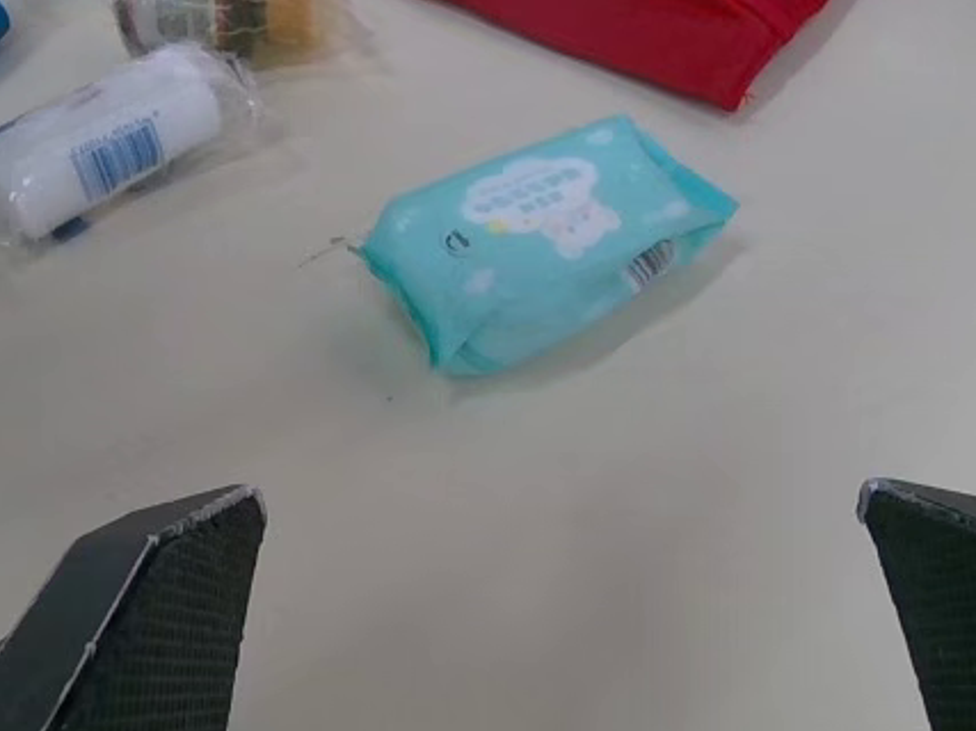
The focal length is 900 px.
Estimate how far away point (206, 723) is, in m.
0.082
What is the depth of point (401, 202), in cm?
21.2
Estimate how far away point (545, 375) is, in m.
0.210
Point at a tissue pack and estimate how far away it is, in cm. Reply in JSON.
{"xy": [547, 234], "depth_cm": 21.1}
